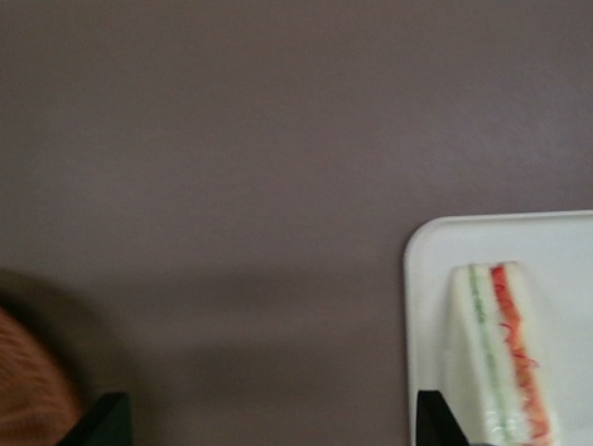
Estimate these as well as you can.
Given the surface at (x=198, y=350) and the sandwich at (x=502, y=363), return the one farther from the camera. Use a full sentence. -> Given the surface at (x=198, y=350) and the sandwich at (x=502, y=363), the farther one from the lens is the surface at (x=198, y=350).
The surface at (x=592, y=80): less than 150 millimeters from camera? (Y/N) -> N
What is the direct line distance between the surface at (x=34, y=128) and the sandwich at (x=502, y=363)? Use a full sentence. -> The 3D distance between the surface at (x=34, y=128) and the sandwich at (x=502, y=363) comes to 391 millimeters.
